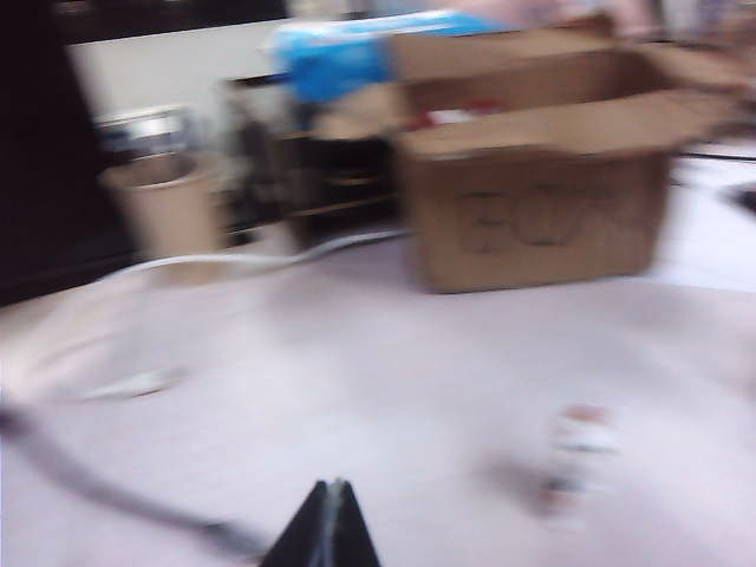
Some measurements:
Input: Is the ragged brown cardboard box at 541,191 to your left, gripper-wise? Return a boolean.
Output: False
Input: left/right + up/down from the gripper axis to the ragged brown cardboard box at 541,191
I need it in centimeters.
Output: Right: 11.1 cm; down: 4.3 cm
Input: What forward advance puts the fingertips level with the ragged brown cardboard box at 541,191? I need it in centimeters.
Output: 28.8 cm
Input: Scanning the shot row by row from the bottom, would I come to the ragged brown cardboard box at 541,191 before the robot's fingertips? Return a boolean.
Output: False
